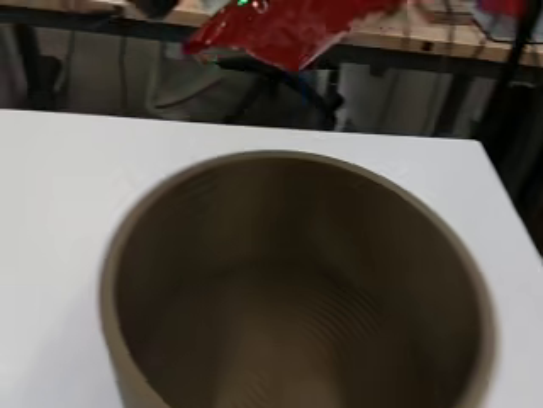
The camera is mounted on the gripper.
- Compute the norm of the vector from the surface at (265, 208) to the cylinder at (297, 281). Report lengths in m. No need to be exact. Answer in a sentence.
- The distance is about 0.06 meters.
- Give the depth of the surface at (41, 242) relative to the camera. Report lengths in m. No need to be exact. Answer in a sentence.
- It's about 0.49 meters away.
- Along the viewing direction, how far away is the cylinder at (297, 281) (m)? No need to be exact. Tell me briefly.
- Depth: 0.35 meters.
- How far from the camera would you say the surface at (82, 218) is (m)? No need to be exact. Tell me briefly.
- 0.51 meters.
